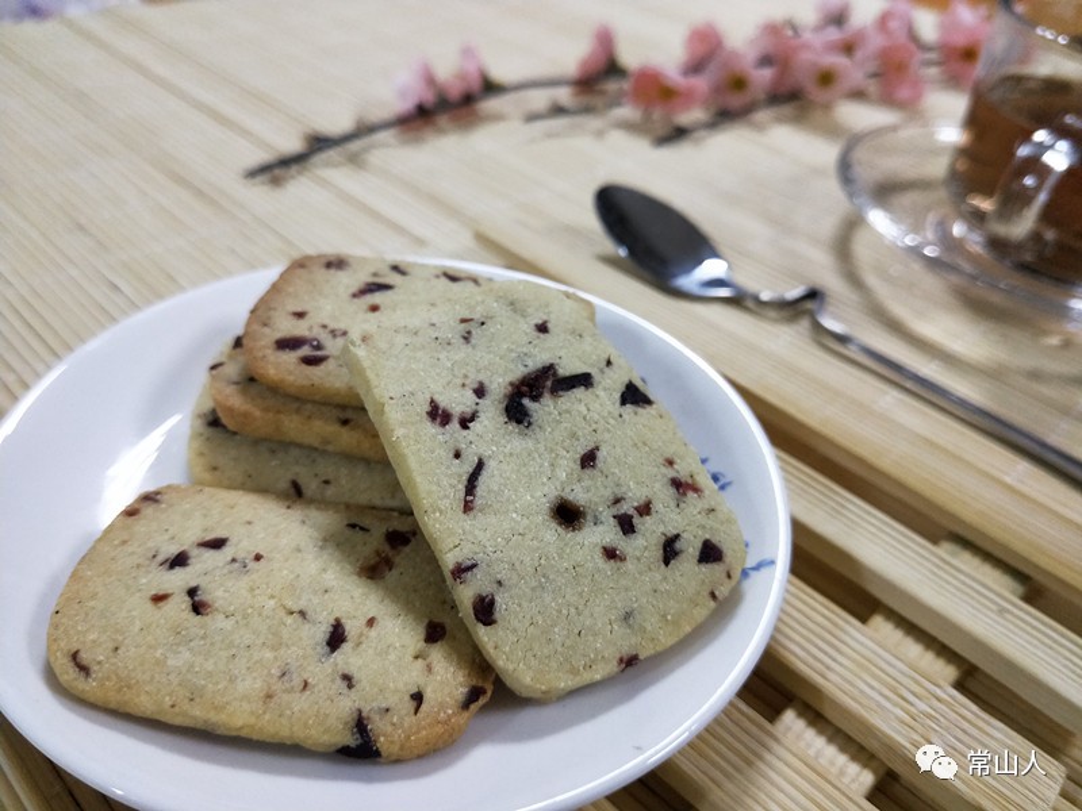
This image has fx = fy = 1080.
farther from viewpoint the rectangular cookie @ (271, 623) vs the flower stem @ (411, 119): The flower stem.
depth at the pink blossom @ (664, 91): 0.308 m.
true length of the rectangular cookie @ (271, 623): 0.059 m.
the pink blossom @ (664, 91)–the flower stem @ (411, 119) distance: 0.072 m.
